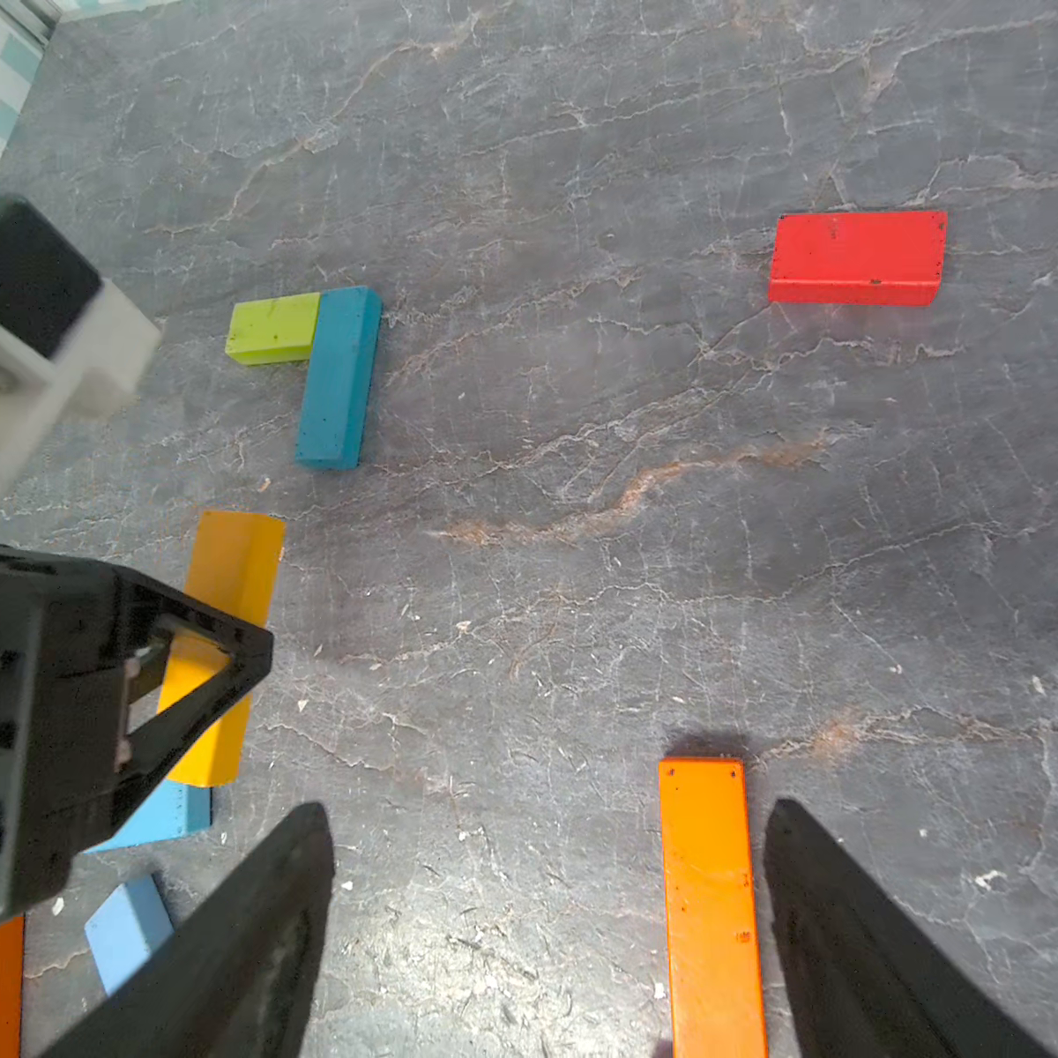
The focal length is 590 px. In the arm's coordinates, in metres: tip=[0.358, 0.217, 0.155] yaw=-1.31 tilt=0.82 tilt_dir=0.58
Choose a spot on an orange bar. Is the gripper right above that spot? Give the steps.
Orange bar: pixel (710, 905)
Going straight down, the gripper lands at: (664, 777)
Error right in the image ~ 0.013 m
Error up in the image ~ -0.037 m
Image right, in the arm's axes = (cos(yaw), sin(yaw)) = (cos(-1.31), sin(-1.31)) = (0.258, -0.966)
Image up, in the arm's axes = (-sin(yaw), cos(yaw)) = (0.966, 0.258)
Move = error right * image right + error up * image up = 0.013 * (0.258, -0.966) + (-0.037) * (0.966, 0.258) = (-0.032, -0.022) m
Target = tip + move = (0.358, 0.217) + (-0.032, -0.022) = (0.326, 0.195) m
Distance to move = sqrt((-0.032)**2 + (-0.022)**2) = 0.039 m
Lined up (within 0.02 m)? 0.039 >= 0.02, so no
